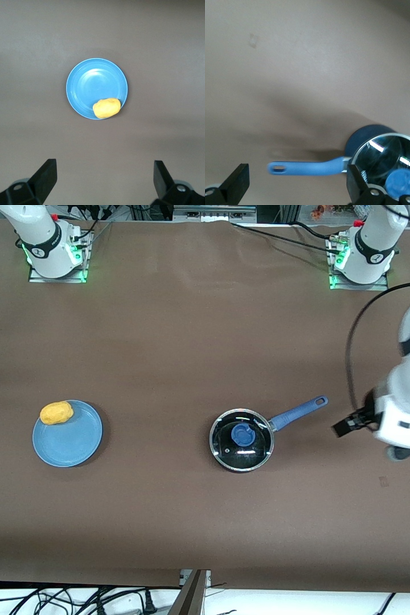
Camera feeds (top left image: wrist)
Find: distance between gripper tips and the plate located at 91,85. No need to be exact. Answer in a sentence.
I estimate 42 cm.

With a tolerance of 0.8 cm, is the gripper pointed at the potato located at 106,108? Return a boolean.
False

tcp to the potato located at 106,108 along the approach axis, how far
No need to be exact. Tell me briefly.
About 35 cm.

